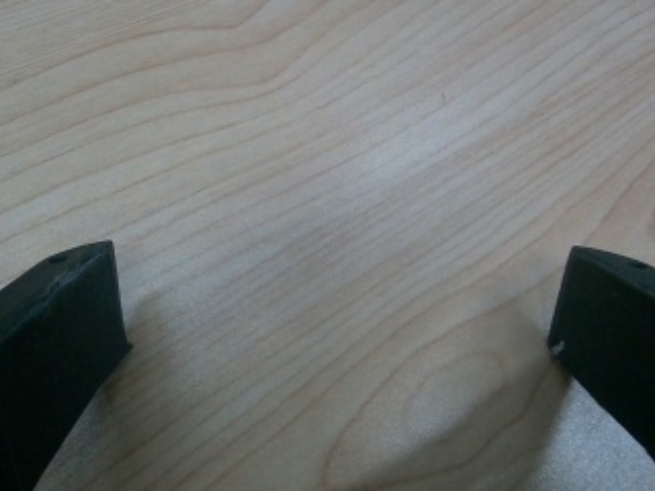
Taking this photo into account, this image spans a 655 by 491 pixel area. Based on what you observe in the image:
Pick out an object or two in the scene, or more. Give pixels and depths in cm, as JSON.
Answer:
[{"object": "bare table", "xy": [322, 131], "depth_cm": 12.0}]

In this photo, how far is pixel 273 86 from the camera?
12.6 centimetres

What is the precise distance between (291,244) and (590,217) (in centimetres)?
7.4

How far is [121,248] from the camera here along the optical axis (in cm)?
10.2

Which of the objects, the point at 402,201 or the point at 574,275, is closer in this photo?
the point at 574,275

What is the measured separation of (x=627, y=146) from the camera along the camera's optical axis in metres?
0.125

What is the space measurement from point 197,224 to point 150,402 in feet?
0.136

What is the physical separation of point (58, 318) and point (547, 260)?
0.338 ft

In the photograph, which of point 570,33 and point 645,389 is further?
point 570,33

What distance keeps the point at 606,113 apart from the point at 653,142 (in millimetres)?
14

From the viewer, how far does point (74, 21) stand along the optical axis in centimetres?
13.2

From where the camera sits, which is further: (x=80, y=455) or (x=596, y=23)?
(x=596, y=23)

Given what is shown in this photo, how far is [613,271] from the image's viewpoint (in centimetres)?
7.5

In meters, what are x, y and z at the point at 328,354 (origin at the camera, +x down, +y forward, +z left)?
(0.023, 0.095, 0.000)

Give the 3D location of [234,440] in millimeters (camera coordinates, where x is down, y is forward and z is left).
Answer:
(39, 86, 19)

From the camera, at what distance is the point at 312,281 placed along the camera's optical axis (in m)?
0.102

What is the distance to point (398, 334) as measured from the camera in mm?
98

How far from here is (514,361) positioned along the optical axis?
98 mm
